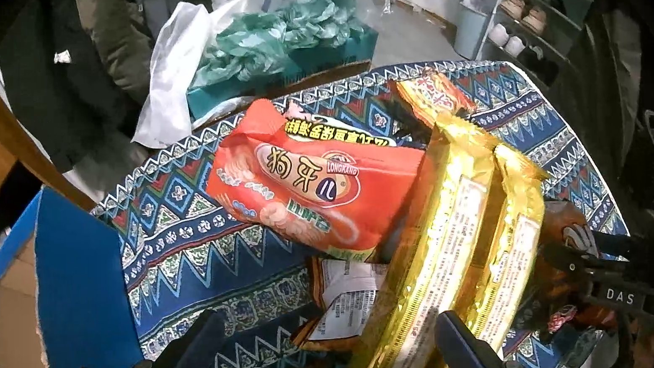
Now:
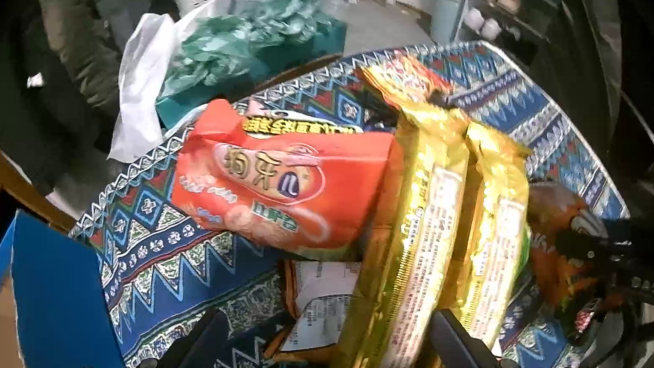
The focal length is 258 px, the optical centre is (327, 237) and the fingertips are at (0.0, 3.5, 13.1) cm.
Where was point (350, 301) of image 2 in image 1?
[375, 298]
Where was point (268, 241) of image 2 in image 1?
[300, 238]
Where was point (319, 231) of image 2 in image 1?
[350, 234]
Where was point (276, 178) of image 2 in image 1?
[316, 183]
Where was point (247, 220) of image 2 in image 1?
[282, 217]
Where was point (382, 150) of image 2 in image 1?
[413, 166]
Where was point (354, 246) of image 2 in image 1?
[379, 250]
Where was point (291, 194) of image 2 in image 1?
[328, 198]
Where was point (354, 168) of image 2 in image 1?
[387, 180]
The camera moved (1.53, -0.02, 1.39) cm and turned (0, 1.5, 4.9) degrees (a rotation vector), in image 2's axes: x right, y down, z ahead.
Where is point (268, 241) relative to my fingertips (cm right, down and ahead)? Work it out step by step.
Same point in image 1: (300, 238)
Lens distortion: small
Corrected for the turn = (300, 238) rotated by (0, -1.5, -4.9) degrees = (293, 241)
Shift in x = 293 - 268 = 25 px
Pixels from centre = 293 - 327 = -34 px
Depth = (focal length × move right - pixels from centre × move ahead) / shift = (258 × 1.53 - (-34) × 1.39) / 25 = (394.74 - (-47.26)) / 25 = 442 / 25 = 17.7 cm
Right of the camera = (x - centre x) × depth / focal length = (268 - 327) × 17.7 / 258 = -4.0 cm
Down from the camera = (y - centre y) × depth / focal length = (241 - 237) × 17.7 / 258 = 0.3 cm
Offset = (right, down, depth) - fingertips = (-4.0, 0.3, 17.7) - (0.0, 3.5, 13.1) = (-4.0, -3.2, 4.6) cm
Between the fingers? no
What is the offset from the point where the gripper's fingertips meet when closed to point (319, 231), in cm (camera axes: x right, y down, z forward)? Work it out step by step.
Same point in image 1: (350, 234)
Lens distortion: small
Corrected for the turn = (350, 234) rotated by (0, -1.5, -4.9) degrees = (343, 232)
Shift in x = 343 - 319 = 24 px
Pixels from centre = 343 - 327 = 16 px
Depth = (focal length × move right - pixels from centre × move ahead) / shift = (258 × 1.53 - 16 × 1.39) / 24 = (394.74 - 22.24) / 24 = 372.5 / 24 = 15.5 cm
Right of the camera = (x - centre x) × depth / focal length = (319 - 327) × 15.5 / 258 = -0.5 cm
Down from the camera = (y - centre y) × depth / focal length = (231 - 237) × 15.5 / 258 = -0.4 cm
Offset = (right, down, depth) - fingertips = (-0.5, -0.4, 15.5) - (0.0, 3.5, 13.1) = (-0.5, -3.9, 2.4) cm
Between the fingers? no
